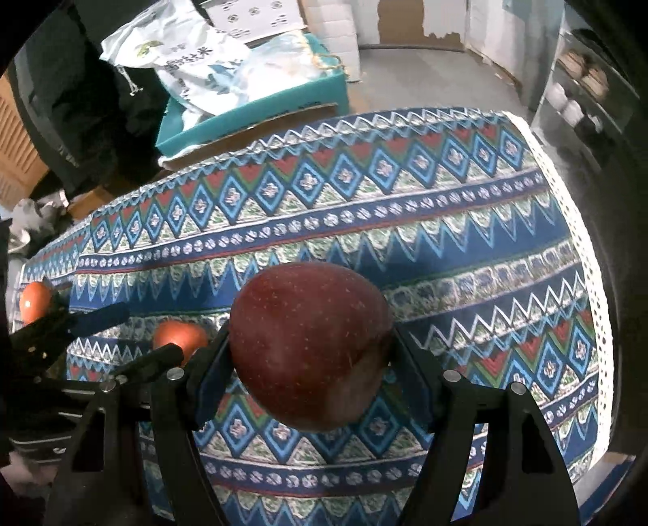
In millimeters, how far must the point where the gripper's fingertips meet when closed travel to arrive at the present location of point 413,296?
85

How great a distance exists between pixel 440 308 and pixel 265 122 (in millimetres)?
373

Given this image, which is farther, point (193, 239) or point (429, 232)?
point (193, 239)

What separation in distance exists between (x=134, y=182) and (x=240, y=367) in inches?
35.41

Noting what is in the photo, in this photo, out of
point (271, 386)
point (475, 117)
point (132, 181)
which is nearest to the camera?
point (271, 386)

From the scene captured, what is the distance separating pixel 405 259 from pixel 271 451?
0.180m

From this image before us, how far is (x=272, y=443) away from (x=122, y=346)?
18.6 cm

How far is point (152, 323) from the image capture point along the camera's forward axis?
206mm

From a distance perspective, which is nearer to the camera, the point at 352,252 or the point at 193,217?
the point at 352,252

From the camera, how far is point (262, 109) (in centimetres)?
34.0

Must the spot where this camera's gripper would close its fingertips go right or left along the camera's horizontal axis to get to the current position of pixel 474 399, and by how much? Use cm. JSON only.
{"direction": "right", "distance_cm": 4.9}

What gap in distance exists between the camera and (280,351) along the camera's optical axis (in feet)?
0.261

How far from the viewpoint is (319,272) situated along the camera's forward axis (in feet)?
0.309

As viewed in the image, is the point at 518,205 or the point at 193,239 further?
the point at 193,239

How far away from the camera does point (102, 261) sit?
235mm

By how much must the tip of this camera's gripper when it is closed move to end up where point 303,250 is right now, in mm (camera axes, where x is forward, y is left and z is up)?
(76, 9, 46)

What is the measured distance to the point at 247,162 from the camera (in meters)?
0.225

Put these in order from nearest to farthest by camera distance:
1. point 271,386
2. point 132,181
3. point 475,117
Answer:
1. point 271,386
2. point 475,117
3. point 132,181

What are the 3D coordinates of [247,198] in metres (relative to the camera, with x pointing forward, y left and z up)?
(0.223, 0.061, 0.060)

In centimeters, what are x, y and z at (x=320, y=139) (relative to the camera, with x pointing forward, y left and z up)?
(22.1, -0.7, 11.8)

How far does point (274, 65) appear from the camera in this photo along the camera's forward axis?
33.1 cm

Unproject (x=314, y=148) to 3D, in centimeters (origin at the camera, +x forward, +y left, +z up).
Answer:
(22.1, -0.1, 10.8)

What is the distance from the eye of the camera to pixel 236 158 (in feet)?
0.736

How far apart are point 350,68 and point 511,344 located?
1.088 meters

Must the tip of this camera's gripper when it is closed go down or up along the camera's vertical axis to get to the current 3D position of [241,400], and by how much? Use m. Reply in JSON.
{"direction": "down", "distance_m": 0.072}

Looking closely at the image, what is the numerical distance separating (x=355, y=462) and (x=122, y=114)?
2.507 feet

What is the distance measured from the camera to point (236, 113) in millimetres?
336
